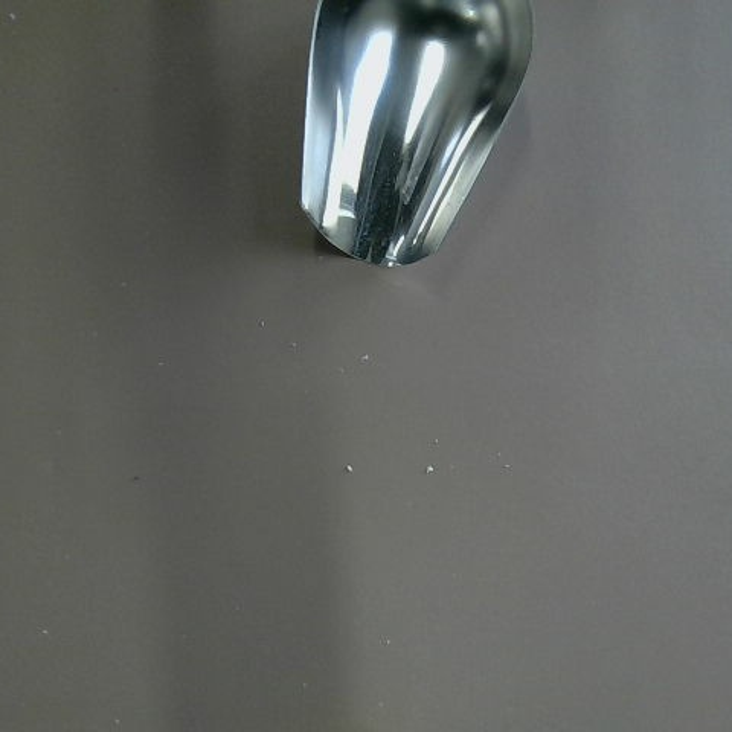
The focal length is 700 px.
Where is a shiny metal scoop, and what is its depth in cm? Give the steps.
Location: (415, 80)
Edges: (305, 123), (495, 135)
Span in the image = √((495 − 305)² + (135 − 123)²) = 190 px
True span ≈ 8.6 cm
Depth = focal length × true span / span in the image = 700 × 8.6 / 190 = 31.7 cm
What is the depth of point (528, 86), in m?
0.35
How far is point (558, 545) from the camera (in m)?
0.35
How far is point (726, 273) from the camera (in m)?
0.35
